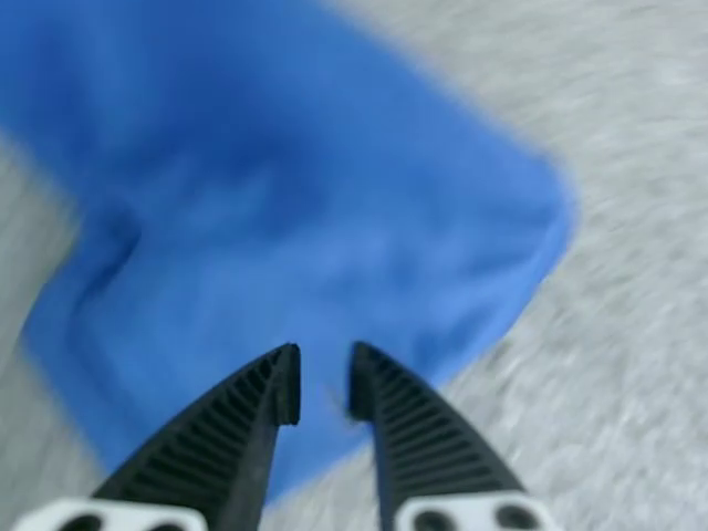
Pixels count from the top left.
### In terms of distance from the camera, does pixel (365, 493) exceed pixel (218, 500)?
Yes

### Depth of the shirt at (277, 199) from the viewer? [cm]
22.4

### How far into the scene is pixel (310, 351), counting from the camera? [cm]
21.4

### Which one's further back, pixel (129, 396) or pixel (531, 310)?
pixel (531, 310)

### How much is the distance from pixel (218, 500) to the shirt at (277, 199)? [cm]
15.8

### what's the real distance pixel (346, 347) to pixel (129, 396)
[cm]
8.9

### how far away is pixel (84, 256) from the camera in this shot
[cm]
21.2

